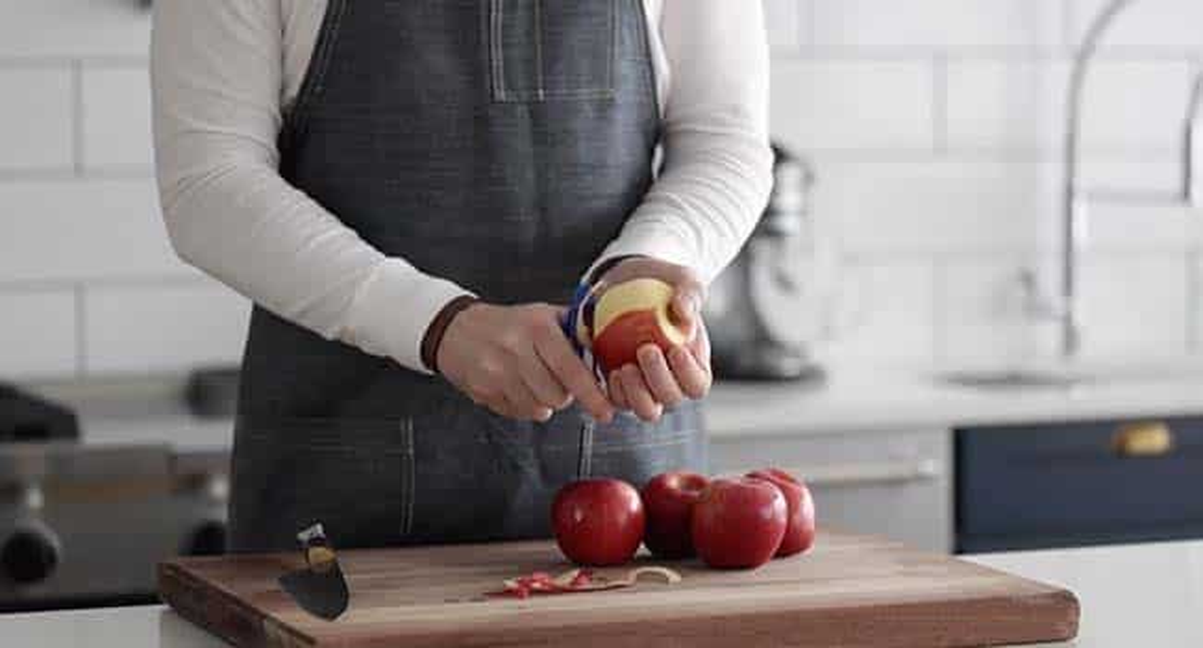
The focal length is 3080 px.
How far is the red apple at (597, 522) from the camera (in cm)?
258.9
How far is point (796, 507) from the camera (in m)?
2.618
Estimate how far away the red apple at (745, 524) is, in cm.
254.8
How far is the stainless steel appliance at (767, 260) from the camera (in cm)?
444.9
